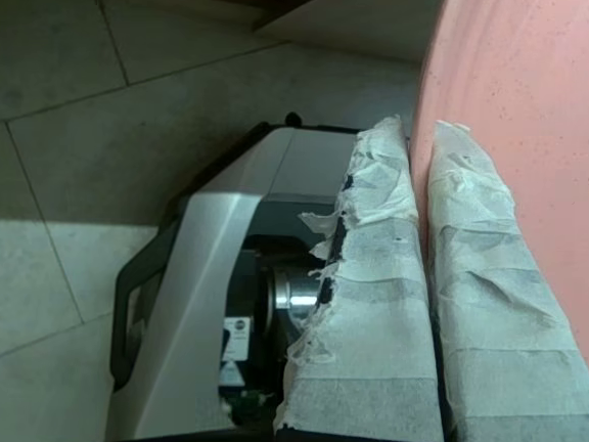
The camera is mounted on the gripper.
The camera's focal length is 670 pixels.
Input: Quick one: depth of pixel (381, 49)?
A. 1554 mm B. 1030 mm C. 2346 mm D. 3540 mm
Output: B
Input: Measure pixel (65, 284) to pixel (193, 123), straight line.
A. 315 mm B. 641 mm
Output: A
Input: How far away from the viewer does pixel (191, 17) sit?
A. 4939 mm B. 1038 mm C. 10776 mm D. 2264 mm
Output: B
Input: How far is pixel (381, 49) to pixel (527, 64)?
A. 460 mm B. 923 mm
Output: B
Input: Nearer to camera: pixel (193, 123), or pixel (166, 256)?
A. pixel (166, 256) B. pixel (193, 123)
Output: A
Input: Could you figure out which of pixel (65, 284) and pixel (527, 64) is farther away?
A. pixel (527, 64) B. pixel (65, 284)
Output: B
